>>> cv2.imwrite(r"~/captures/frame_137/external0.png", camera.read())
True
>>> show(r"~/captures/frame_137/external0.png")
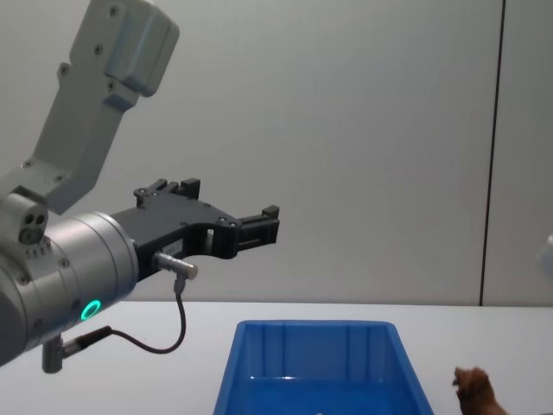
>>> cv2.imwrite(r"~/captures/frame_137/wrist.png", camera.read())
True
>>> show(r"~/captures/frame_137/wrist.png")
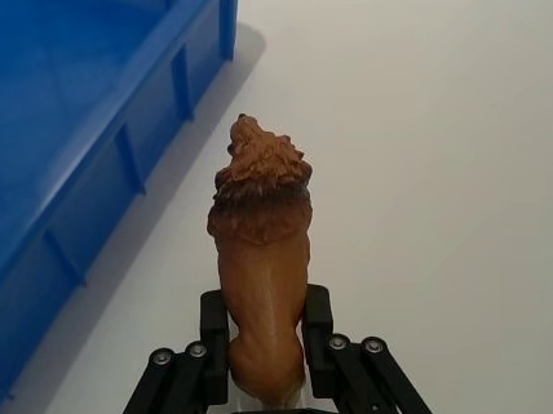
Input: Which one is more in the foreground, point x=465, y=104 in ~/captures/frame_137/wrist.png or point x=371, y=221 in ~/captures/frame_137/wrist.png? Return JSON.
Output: {"answer": "point x=371, y=221 in ~/captures/frame_137/wrist.png"}
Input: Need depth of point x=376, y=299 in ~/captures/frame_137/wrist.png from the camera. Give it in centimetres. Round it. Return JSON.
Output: {"answer_cm": 22}
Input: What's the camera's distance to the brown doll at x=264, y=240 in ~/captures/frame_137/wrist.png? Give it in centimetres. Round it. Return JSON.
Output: {"answer_cm": 16}
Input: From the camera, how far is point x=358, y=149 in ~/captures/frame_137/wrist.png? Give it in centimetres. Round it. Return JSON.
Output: {"answer_cm": 26}
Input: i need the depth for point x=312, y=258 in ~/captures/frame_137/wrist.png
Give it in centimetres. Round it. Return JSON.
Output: {"answer_cm": 22}
